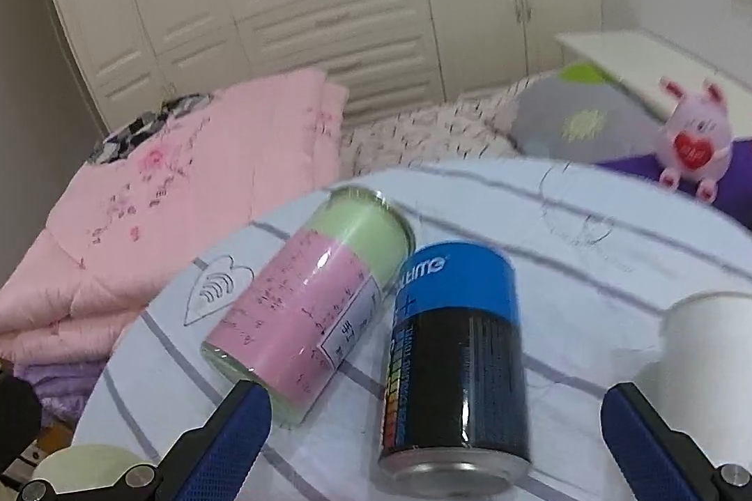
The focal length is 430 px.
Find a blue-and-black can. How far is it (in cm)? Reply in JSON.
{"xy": [455, 371], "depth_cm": 16.7}
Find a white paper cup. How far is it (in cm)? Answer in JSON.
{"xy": [716, 364], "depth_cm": 14.6}
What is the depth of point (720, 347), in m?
0.148
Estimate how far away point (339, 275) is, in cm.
22.4
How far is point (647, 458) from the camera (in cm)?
8.1
